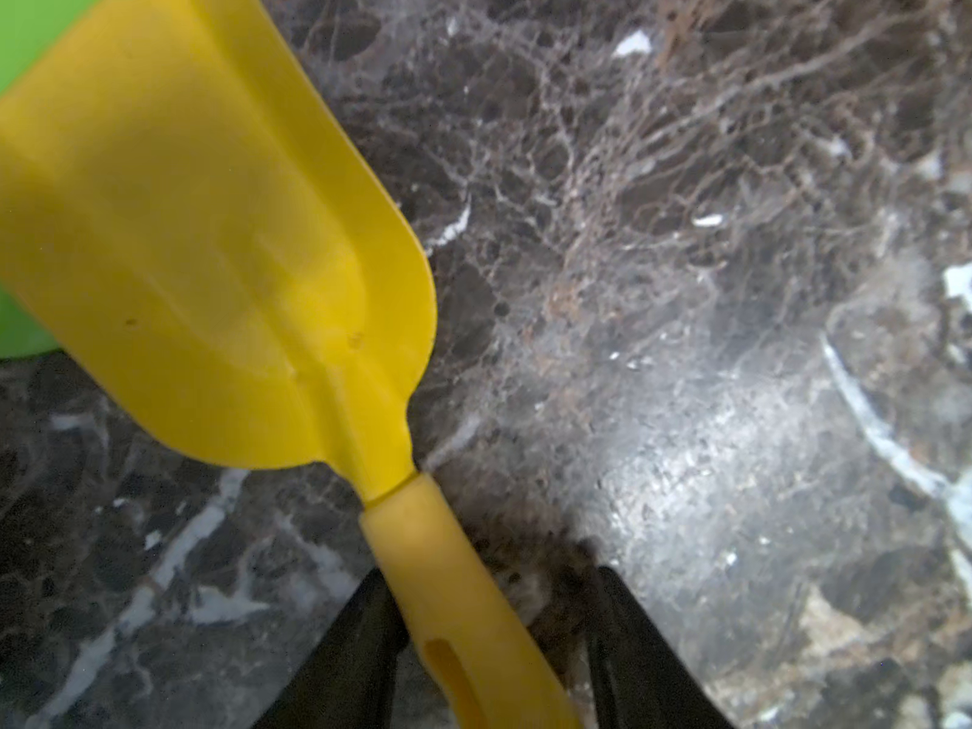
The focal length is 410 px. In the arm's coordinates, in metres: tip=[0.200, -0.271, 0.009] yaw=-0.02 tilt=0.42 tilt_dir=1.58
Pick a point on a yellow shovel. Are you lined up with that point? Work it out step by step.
Yellow shovel: at (158, 188)
Where the gripper would land: (491, 584)
Offset right in the image ≈ -0.070 m
Offset up in the image ≈ 0.084 m
Image right, in the arm's axes = (cos(yaw), sin(yaw)) = (cos(-0.02), sin(-0.02)) = (1.000, -0.020)
Image up, in the arm's axes = (-sin(yaw), cos(yaw)) = (0.020, 1.000)
Move = offset right · image right + offset up · image up = -0.070 · (1.000, -0.020) + 0.084 · (0.020, 1.000) = (-0.068, 0.085) m
Goal = tip + move = (0.200, -0.271) + (-0.068, 0.085) = (0.132, -0.186) m
Length of the move = √((-0.068)² + 0.085²) = 0.109 m
Lined up (within 0.02 m)? 0.109 ≥ 0.02, so no
